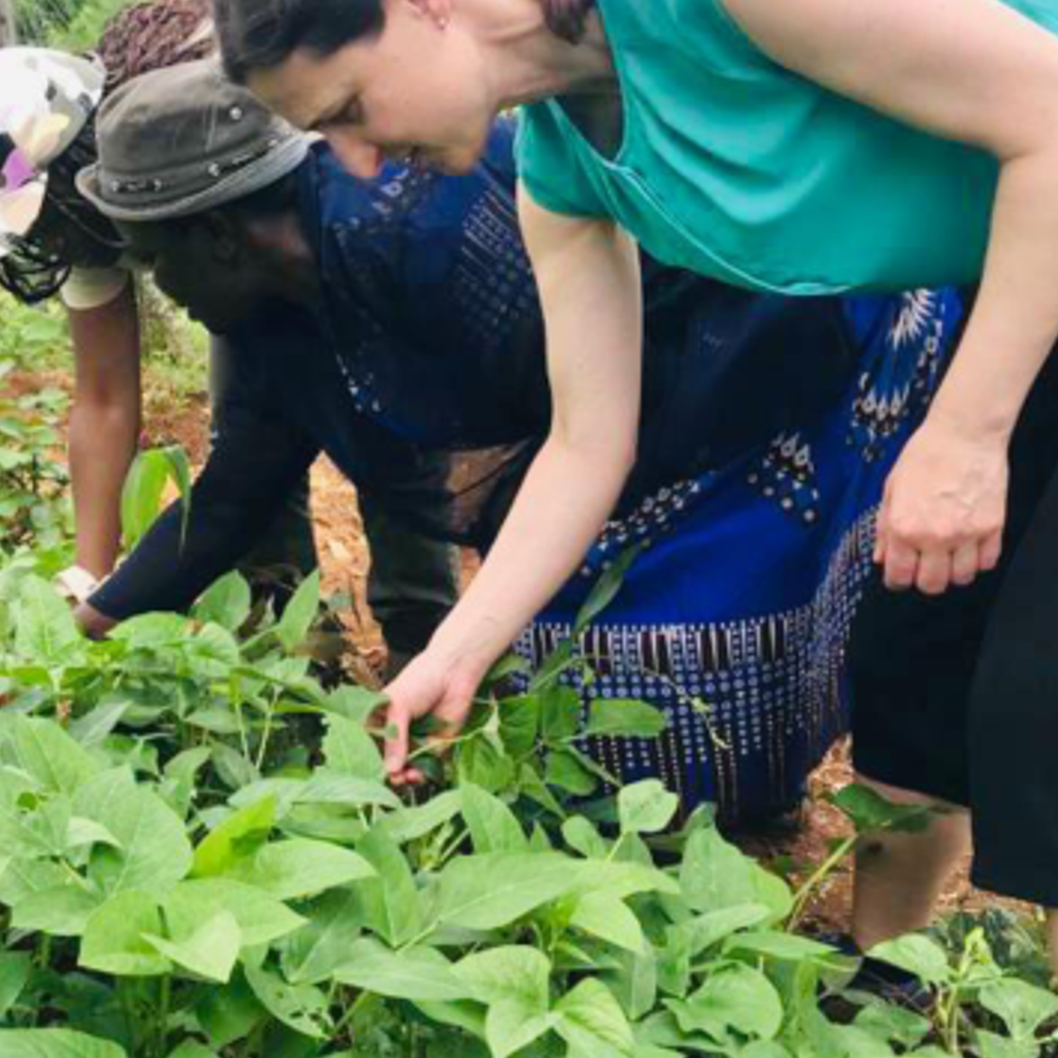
Query: From the spot at pixel <433, 719>, how far is the brown wide-brim hat at <186, 144>? Use a full sentence.
Result: distance from the spot at pixel <433, 719> to the brown wide-brim hat at <186, 144> is roughly 0.75 m
Query: Judging by depth only, is the brown wide-brim hat nearer to the viewer than the spot at pixel <99, 421>?
Result: Yep
Query: Please tell me the depth of the spot at pixel <400, 388> as seen from the camera. Use a full sentence.
Result: From the lens, the spot at pixel <400, 388> is about 2.74 m away.
